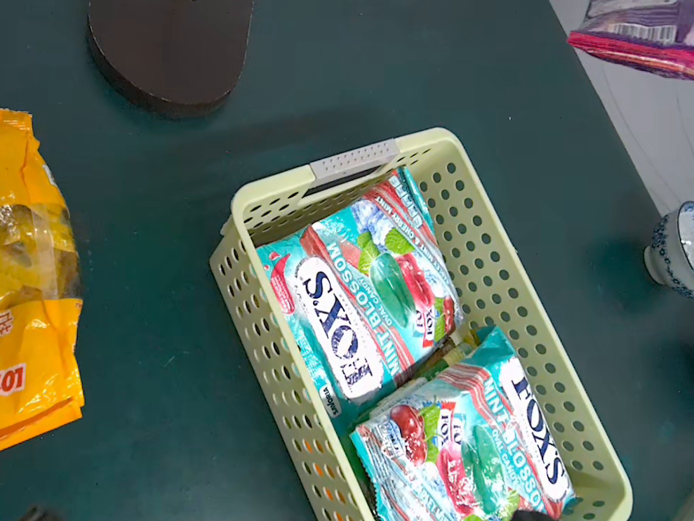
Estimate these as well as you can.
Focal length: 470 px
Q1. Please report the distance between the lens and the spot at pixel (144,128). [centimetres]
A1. 32.9

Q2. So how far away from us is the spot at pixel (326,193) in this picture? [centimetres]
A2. 34.5

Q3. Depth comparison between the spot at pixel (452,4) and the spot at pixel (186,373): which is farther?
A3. spot at pixel (452,4)

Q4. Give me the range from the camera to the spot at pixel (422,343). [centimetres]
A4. 34.8

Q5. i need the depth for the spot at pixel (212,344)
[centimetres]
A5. 31.1

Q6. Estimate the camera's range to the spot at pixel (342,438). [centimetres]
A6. 30.8

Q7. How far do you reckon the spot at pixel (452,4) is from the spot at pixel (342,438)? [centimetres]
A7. 49.8

